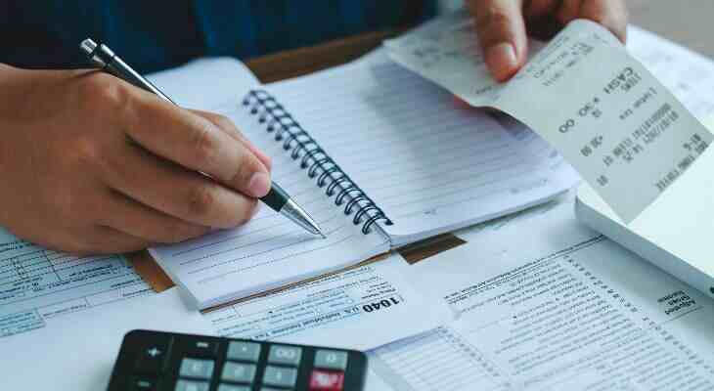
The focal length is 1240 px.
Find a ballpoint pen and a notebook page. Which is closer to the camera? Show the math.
Ballpoint pen: pixel (136, 79), depth ~ 52.0 cm
Notebook page: pixel (421, 150), depth ~ 58.6 cm
Compare the depths: 52.0 < 58.6
Answer: ballpoint pen
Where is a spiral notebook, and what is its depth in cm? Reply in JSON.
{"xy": [362, 178], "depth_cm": 56.1}
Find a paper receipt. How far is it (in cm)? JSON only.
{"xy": [573, 105], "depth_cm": 53.9}
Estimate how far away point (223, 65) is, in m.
0.657
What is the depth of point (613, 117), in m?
0.528
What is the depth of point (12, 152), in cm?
51.5
